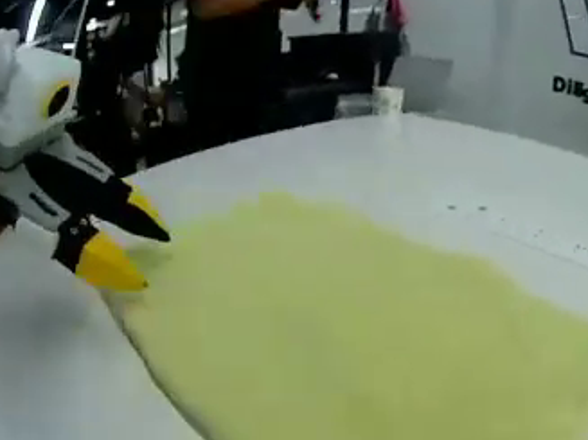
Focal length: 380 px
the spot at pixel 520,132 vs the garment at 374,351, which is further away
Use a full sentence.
Of the pair the spot at pixel 520,132 and the garment at 374,351, the one farther out is the spot at pixel 520,132.
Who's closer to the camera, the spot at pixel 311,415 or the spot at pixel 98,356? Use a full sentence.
Out of the spot at pixel 311,415 and the spot at pixel 98,356, closest to the camera is the spot at pixel 311,415.
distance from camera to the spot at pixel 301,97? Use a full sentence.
The picture puts the spot at pixel 301,97 at a depth of 2.274 m.
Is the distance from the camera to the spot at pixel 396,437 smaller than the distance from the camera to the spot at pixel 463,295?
yes
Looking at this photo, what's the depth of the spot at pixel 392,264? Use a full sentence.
By my estimate, the spot at pixel 392,264 is 0.272 m from the camera.
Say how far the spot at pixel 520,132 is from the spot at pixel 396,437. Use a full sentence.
The distance separating the spot at pixel 520,132 and the spot at pixel 396,437 is roughly 2.590 m.
